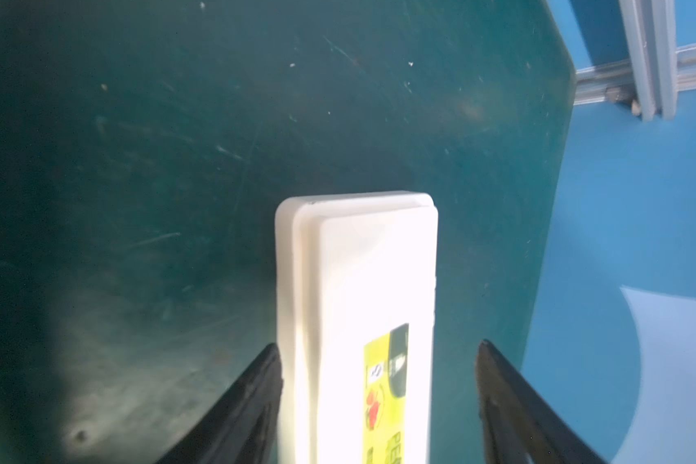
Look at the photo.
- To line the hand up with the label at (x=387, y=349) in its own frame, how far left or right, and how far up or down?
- Move the gripper 0.7 cm to the right and 2.7 cm down.
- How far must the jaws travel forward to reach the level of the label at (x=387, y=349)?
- That'd be 2.8 cm.
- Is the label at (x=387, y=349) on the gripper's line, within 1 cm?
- No.
